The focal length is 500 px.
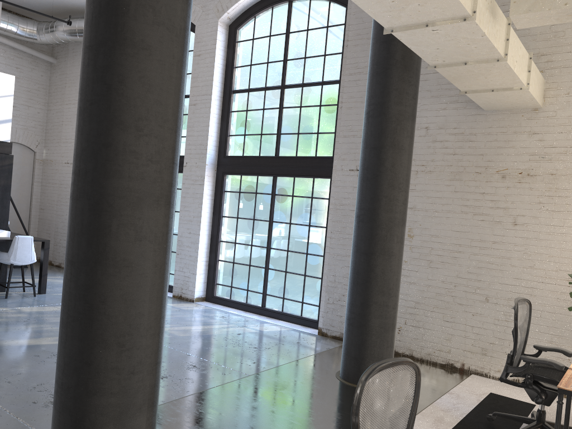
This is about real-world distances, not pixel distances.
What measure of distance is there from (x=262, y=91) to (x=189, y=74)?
1831mm

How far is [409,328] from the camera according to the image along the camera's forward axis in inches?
240

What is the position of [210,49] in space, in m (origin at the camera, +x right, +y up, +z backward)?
(-1.27, 2.89, -8.33)

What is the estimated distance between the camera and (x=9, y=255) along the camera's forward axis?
7366 mm

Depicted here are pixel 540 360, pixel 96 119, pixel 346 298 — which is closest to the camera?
pixel 96 119

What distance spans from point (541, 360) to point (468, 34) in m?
2.47

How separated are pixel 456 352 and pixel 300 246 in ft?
8.95

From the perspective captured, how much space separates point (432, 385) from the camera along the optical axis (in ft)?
16.8

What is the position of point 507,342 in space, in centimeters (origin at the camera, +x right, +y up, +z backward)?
(243, -132, -543)

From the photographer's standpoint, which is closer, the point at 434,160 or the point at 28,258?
the point at 434,160

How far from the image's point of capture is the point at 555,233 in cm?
519

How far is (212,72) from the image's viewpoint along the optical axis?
8.28m

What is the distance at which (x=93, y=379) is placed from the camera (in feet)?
7.79

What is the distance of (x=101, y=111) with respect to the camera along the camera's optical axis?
7.72 feet

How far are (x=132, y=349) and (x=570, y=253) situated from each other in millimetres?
4561

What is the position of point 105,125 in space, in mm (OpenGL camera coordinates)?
(-855, 457, -2351)

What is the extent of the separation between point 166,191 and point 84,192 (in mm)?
390

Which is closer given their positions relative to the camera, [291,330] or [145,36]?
[145,36]

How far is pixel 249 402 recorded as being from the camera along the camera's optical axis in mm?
4233

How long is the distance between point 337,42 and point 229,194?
298 centimetres

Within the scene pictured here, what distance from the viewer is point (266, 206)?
7.90 m

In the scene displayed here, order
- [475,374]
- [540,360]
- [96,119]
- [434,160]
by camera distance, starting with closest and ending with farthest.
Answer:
[96,119] → [540,360] → [475,374] → [434,160]

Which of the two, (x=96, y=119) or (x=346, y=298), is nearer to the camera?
(x=96, y=119)
